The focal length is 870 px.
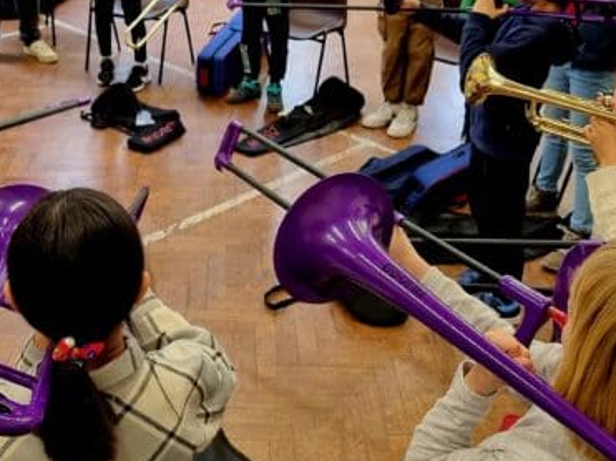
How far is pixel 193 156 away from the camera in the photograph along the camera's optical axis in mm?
4415

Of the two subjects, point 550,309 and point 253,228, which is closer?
point 550,309

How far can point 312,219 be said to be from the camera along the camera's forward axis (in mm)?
1700

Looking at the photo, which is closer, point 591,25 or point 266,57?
point 591,25

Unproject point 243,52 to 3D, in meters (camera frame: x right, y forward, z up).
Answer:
(-0.37, 4.95, 1.03)

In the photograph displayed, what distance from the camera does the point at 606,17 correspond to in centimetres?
292

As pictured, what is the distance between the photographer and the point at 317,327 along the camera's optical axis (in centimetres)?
332

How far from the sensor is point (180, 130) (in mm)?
4578

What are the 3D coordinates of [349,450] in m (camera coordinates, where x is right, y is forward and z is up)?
(0.12, 2.81, -0.67)

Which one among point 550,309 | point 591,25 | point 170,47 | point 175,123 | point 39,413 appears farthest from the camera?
point 170,47

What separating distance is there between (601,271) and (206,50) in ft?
13.1

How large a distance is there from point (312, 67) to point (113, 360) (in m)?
4.48

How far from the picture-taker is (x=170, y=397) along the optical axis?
1388 mm

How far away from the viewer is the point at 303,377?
308 cm

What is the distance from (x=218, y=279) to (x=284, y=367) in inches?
22.8

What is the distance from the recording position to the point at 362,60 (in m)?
5.75

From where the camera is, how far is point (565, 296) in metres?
1.66

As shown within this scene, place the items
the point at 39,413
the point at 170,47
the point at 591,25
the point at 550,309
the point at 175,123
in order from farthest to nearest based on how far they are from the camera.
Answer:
the point at 170,47 > the point at 175,123 > the point at 591,25 > the point at 550,309 > the point at 39,413

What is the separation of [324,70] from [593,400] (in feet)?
14.8

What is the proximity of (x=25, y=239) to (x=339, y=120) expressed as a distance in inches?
146

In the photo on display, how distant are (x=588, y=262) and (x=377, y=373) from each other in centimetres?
189

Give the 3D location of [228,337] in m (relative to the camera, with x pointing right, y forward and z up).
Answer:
(-0.29, 3.22, -0.39)

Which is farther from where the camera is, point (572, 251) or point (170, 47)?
point (170, 47)
